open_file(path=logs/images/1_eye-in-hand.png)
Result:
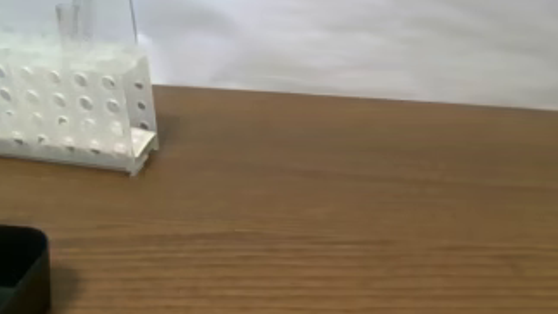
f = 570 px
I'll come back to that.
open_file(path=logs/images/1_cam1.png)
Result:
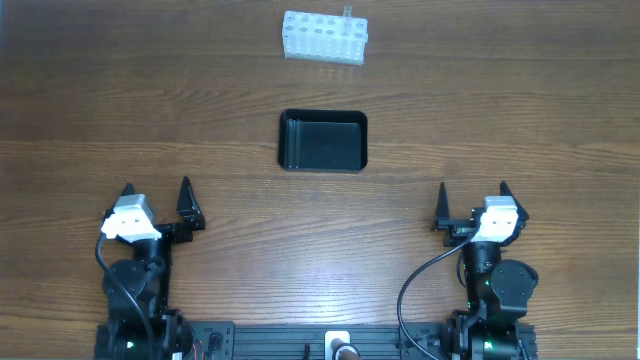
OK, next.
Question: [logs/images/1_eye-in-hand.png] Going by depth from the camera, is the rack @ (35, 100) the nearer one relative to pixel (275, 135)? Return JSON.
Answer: {"answer": true}

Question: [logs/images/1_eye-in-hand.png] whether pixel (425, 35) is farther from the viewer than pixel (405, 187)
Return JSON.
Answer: {"answer": true}

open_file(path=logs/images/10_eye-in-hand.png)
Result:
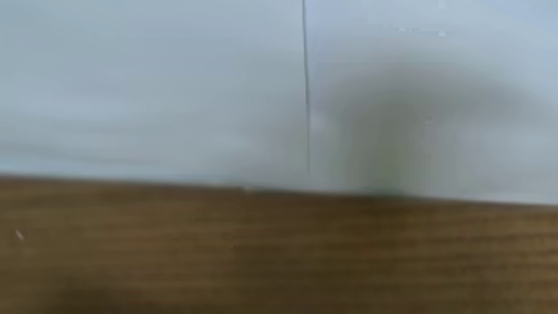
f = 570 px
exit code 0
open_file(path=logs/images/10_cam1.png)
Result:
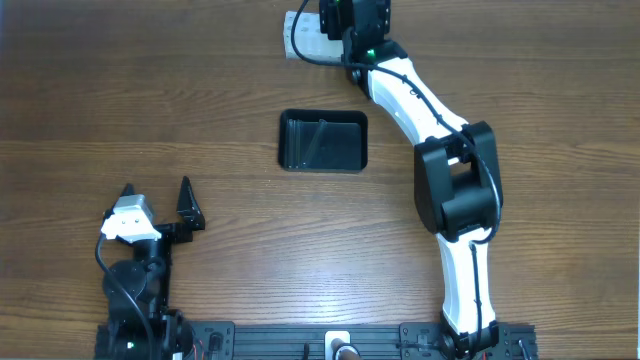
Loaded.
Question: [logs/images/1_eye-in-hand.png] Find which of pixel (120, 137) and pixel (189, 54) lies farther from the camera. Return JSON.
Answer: {"answer": "pixel (189, 54)"}

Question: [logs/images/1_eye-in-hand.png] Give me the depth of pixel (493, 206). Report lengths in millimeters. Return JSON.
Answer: {"answer_mm": 449}

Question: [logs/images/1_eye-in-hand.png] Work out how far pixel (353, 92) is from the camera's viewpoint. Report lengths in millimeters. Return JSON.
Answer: {"answer_mm": 638}

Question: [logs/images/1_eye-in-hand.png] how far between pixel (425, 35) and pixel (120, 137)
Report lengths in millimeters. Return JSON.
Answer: {"answer_mm": 329}

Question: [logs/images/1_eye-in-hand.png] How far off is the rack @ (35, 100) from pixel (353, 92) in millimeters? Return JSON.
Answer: {"answer_mm": 322}

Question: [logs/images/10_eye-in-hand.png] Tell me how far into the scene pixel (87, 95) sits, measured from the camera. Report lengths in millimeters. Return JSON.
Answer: {"answer_mm": 286}

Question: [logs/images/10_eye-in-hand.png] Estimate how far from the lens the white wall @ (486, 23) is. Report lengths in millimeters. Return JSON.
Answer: {"answer_mm": 222}

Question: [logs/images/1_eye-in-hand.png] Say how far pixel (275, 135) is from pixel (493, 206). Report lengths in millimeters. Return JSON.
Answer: {"answer_mm": 215}

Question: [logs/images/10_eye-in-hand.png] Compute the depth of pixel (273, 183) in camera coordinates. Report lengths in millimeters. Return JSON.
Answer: {"answer_mm": 320}

